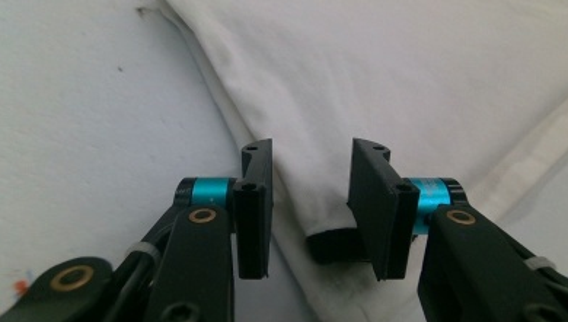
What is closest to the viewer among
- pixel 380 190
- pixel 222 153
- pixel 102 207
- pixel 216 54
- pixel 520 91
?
pixel 380 190

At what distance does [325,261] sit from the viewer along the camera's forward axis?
0.094 m

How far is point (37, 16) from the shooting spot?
0.480 feet

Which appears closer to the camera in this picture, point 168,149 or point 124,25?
point 168,149

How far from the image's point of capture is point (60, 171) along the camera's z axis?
0.109 metres

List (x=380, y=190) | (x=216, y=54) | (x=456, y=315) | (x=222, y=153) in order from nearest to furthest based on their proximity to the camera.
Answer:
(x=456, y=315) → (x=380, y=190) → (x=222, y=153) → (x=216, y=54)

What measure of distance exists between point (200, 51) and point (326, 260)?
0.115m

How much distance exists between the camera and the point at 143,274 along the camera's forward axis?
0.062 meters

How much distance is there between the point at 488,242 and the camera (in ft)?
0.205

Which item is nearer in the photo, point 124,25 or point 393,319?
point 393,319

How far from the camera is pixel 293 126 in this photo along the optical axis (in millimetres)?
129

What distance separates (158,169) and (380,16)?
0.168 metres

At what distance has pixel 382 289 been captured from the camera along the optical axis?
0.309 feet

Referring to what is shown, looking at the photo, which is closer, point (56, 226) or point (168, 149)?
point (56, 226)

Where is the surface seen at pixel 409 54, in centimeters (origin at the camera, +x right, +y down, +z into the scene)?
(7.4, -6.2, 18.5)

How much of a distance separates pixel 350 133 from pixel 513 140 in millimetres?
93

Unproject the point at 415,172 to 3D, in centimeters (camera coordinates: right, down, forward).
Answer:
(5.5, 0.5, 13.1)

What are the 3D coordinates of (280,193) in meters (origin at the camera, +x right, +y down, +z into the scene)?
(-0.001, 0.011, 0.107)

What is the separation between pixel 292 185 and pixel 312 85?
0.212 ft

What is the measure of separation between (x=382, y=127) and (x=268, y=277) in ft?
0.277

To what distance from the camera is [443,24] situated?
8.37 inches

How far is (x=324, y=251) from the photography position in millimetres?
95

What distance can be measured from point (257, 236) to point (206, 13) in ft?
0.434
